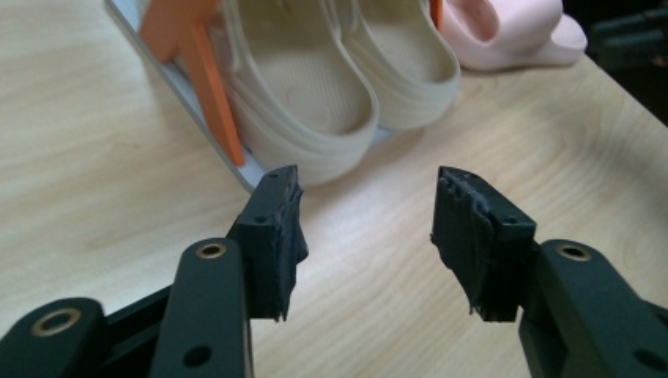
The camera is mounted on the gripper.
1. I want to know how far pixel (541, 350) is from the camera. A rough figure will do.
7 cm
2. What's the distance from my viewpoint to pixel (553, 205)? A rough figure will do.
32 cm
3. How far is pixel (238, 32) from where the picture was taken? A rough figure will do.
21 cm
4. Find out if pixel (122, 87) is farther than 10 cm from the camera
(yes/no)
Yes
